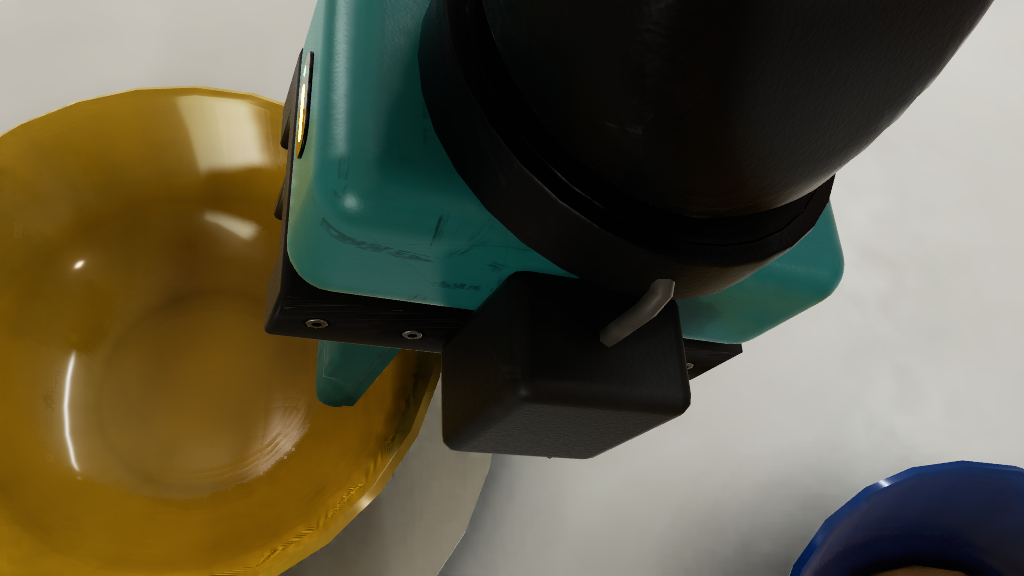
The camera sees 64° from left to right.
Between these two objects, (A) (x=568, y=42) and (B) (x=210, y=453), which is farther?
(B) (x=210, y=453)

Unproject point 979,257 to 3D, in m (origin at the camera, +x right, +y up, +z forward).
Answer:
(0.196, 0.013, 0.341)

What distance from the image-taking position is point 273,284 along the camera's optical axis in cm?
14.4

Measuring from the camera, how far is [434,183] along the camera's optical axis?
4.49 inches

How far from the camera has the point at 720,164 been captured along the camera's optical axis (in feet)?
0.315

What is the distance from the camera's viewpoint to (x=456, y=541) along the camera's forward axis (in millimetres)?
249

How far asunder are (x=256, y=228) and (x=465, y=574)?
0.428ft

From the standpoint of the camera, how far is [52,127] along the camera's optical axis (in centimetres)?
22.5

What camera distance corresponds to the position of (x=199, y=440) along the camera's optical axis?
0.811ft

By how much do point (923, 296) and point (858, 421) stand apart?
65 millimetres

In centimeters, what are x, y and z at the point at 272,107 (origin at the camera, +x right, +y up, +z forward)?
(-6.9, 5.2, 23.4)

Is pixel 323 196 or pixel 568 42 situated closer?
pixel 568 42

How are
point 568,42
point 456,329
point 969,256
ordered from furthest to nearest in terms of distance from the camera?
point 969,256, point 456,329, point 568,42

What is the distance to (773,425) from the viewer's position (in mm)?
298

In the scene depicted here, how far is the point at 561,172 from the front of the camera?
4.22 inches

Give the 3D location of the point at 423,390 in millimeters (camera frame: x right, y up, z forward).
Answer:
(-22, -26, 203)

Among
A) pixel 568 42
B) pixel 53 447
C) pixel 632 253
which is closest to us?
pixel 568 42

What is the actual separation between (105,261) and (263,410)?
6.8cm

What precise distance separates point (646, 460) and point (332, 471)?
11.3 centimetres

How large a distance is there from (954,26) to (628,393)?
67 mm

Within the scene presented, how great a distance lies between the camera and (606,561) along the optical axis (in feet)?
0.887

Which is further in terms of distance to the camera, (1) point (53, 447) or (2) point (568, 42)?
(1) point (53, 447)

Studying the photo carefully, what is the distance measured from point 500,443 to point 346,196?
0.178 ft
